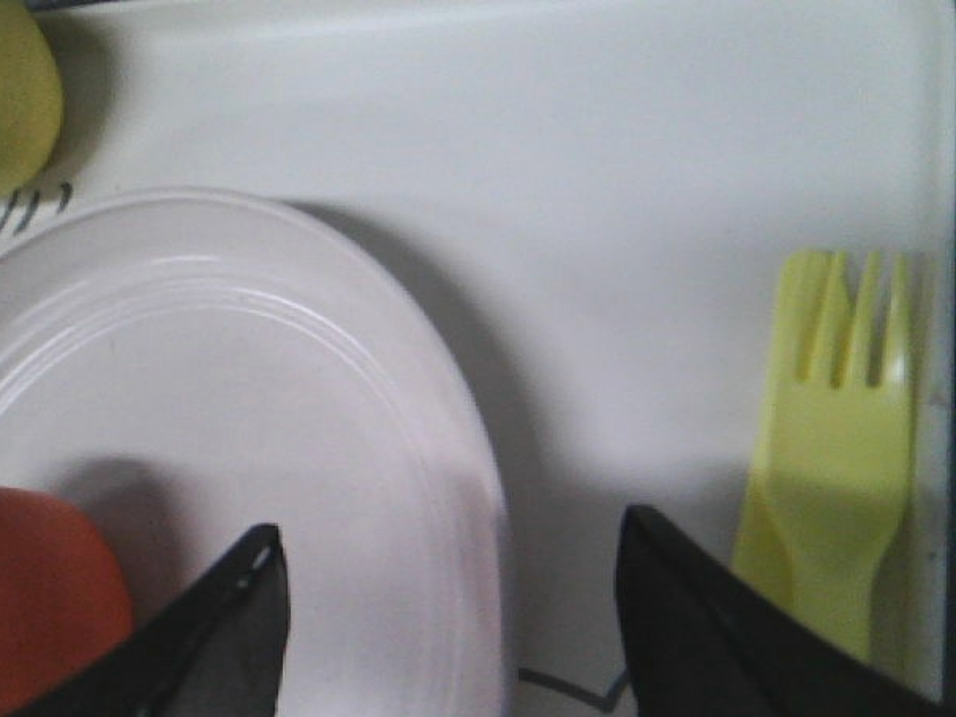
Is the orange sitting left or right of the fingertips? Left.
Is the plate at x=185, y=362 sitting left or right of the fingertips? Left.
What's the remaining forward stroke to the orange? 26mm.
